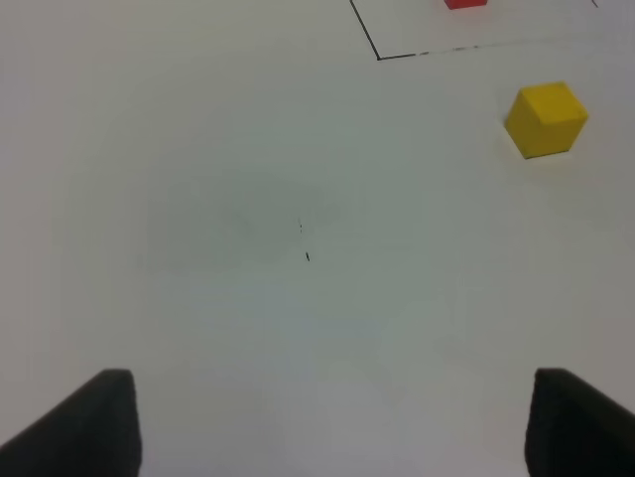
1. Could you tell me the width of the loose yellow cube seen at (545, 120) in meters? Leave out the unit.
0.061
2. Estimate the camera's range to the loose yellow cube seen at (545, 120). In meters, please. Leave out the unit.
0.443
